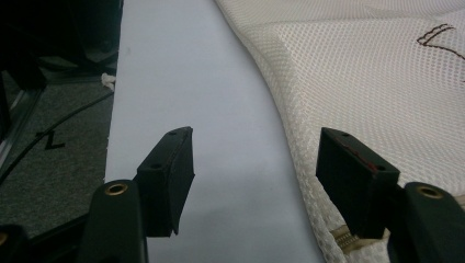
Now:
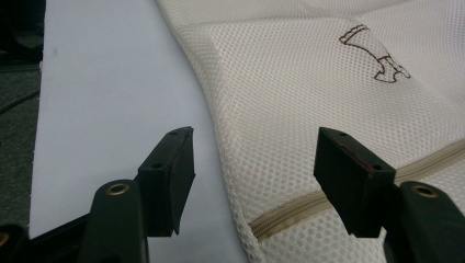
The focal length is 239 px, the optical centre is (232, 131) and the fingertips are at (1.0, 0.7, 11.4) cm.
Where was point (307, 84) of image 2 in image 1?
[383, 86]
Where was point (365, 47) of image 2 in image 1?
[452, 48]
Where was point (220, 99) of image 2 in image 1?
[293, 95]
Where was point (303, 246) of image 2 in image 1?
out of view
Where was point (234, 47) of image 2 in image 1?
[302, 46]
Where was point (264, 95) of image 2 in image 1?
[337, 95]
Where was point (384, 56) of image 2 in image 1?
out of view
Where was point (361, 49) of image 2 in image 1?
[446, 51]
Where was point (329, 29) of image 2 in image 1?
[405, 29]
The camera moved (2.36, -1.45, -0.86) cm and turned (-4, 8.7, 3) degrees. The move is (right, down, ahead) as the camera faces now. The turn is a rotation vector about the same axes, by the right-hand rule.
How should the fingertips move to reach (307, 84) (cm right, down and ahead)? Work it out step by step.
Same point in image 1: (383, 86)
Lens distortion: small
Corrected for the turn = (383, 86) rotated by (4, -8.7, -3) degrees = (336, 66)
Disparity in x = 336 - 307 = 29 px
Pixels from centre = 336 - 232 = 104 px
Depth = (focal length * move right - pixels from centre * move ahead) / disparity = (239 * 2.36 - 104 * (-0.86)) / 29 = (564.04 - (-89.44)) / 29 = 653.48 / 29 = 22.5 cm
Right of the camera = (x - centre x) * depth / focal length = (307 - 232) * 22.5 / 239 = 7.1 cm
Down from the camera = (y - centre y) * depth / focal length = (84 - 131) * 22.5 / 239 = -4.4 cm
From the fingertips = (right, down, depth) - fingertips = (7.1, -4.4, 22.5) - (1.0, 0.7, 11.4) = (6.1, -5.1, 11.1) cm
Between the fingers? no
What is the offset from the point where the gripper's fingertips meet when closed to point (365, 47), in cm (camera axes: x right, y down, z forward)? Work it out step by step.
Same point in image 1: (452, 48)
Lens distortion: small
Corrected for the turn = (452, 48) rotated by (4, -8.7, -3) degrees = (393, 30)
Disparity in x = 393 - 365 = 28 px
Pixels from centre = 393 - 232 = 161 px
Depth = (focal length * move right - pixels from centre * move ahead) / disparity = (239 * 2.36 - 161 * (-0.86)) / 28 = (564.04 - (-138.46)) / 28 = 702.5 / 28 = 25.1 cm
Right of the camera: about 14.2 cm
Down from the camera: about -8.9 cm
From the fingertips = (right, down, depth) - fingertips = (14.2, -8.9, 25.1) - (1.0, 0.7, 11.4) = (13.2, -9.6, 13.7) cm
Between the fingers? no
